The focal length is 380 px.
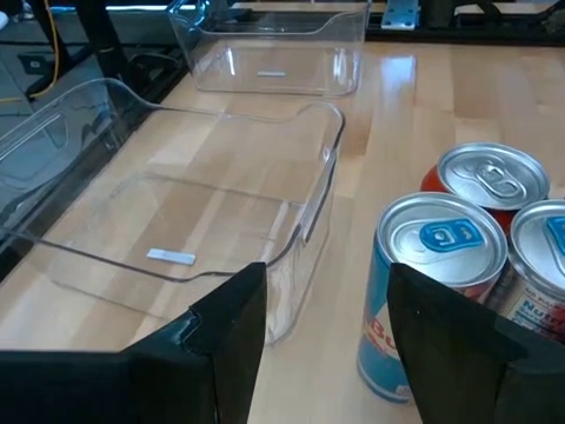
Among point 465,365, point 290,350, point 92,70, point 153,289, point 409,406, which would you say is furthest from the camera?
point 92,70

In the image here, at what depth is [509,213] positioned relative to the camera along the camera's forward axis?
0.179 m

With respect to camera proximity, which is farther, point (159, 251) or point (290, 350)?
point (159, 251)

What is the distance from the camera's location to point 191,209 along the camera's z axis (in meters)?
0.369

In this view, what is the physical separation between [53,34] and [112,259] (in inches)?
108.25

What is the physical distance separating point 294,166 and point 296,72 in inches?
6.03

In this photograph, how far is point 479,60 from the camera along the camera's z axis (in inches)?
20.81

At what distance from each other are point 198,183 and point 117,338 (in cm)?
17.2

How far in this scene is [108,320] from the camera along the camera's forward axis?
292 millimetres

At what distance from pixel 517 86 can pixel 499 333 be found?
0.517 metres

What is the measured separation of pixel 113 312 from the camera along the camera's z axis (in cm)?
29.7

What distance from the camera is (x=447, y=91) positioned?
1.575 feet

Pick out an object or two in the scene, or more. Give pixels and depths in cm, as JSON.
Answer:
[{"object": "blue can", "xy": [434, 244], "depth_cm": 15.4}]

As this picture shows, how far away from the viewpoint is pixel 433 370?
76mm

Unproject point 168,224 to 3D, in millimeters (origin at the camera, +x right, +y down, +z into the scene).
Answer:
(-106, 12, 356)

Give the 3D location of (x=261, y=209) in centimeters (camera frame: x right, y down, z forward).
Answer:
(-2.0, -0.3, 36.2)

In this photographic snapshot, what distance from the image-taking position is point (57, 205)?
14.53 inches

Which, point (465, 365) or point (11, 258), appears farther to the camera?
point (11, 258)
